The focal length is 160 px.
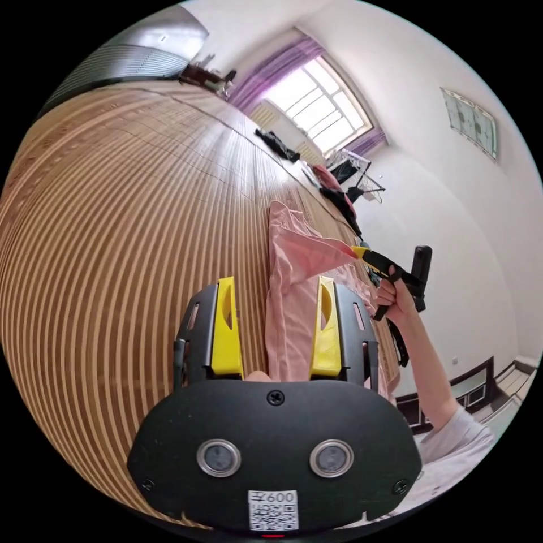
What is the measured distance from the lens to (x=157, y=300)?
0.160 meters

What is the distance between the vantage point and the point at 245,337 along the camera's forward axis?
0.231 m

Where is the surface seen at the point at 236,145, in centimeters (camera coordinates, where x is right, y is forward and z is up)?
(-15.4, 50.3, 52.3)

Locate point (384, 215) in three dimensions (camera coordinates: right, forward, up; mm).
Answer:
(2600, 3123, 1468)

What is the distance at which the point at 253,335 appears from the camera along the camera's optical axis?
0.806ft

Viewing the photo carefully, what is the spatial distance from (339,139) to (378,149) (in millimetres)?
1403

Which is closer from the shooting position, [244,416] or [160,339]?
[244,416]

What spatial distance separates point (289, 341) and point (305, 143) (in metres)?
4.763

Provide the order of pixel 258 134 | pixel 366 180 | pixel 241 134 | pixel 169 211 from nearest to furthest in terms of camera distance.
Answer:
pixel 169 211, pixel 241 134, pixel 258 134, pixel 366 180

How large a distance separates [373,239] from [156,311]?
158.08 inches

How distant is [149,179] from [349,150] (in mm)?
5340

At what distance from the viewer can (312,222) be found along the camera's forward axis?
2.219 feet

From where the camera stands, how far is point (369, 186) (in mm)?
3055

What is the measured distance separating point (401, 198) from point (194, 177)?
14.569 feet

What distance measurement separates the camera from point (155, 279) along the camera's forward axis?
0.166 m

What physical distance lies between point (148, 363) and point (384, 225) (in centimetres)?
418.9

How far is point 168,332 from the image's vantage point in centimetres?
15.6

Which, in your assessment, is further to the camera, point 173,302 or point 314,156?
point 314,156

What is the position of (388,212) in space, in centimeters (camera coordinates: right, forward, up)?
(269.0, 306.0, 153.2)

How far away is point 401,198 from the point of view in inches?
112.42

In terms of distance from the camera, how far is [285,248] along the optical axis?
1.158 feet

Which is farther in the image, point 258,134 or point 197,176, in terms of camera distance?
point 258,134

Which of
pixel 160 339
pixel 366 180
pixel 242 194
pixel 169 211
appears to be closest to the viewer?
pixel 160 339
